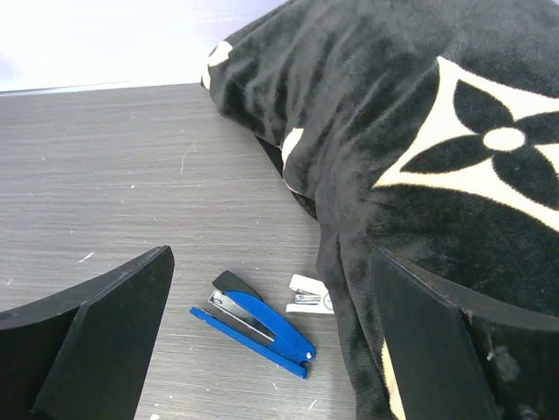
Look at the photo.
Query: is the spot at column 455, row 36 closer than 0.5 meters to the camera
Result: Yes.
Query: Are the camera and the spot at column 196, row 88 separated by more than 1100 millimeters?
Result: No.
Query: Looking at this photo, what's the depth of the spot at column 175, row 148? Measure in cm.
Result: Looks like 55.0 centimeters.
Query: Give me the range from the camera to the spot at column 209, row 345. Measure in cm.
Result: Maybe 40.9 centimeters.
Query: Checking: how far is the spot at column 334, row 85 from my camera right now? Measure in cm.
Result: Its depth is about 31.9 centimeters.
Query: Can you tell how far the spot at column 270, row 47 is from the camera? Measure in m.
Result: I'd estimate 0.392 meters.
